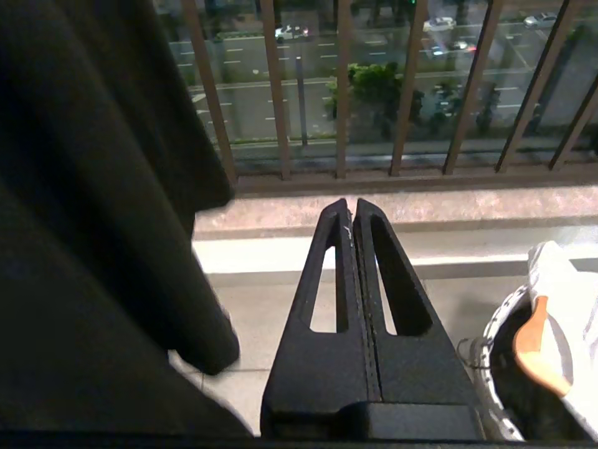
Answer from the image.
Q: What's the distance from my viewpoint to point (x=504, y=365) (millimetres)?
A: Around 701 mm.
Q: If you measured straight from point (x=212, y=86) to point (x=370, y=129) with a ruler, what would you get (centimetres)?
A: Close to 33.8 cm.
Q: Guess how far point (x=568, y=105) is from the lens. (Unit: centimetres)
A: I'd say 83.2 cm.
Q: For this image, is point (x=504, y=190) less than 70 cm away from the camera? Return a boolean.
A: false
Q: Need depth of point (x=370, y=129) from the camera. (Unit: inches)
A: 34.7 in.
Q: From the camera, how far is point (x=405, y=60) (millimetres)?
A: It's roughly 750 mm from the lens.
